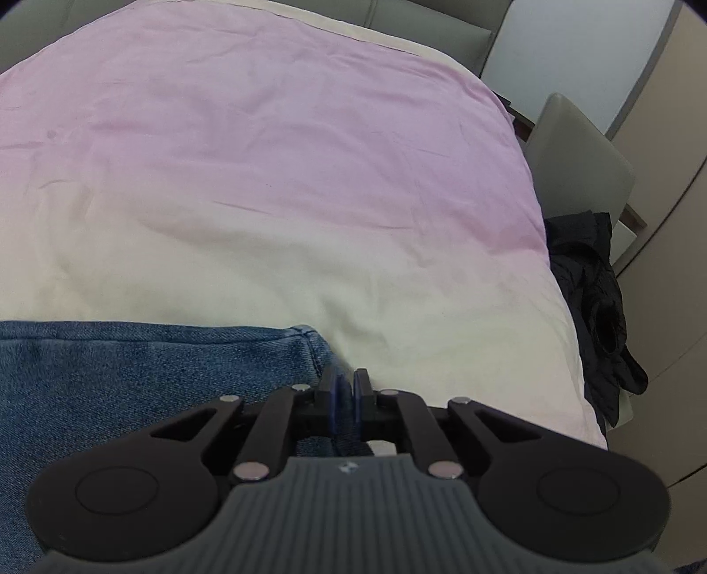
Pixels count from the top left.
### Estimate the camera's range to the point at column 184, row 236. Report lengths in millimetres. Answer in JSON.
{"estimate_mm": 189}

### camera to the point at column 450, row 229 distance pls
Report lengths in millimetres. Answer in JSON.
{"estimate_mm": 293}

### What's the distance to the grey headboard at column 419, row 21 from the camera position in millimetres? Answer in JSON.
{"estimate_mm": 533}

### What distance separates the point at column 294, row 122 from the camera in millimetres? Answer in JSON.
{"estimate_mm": 275}

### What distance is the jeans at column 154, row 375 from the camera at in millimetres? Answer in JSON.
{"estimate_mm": 123}

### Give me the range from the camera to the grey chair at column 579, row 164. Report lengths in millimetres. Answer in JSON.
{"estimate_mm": 538}

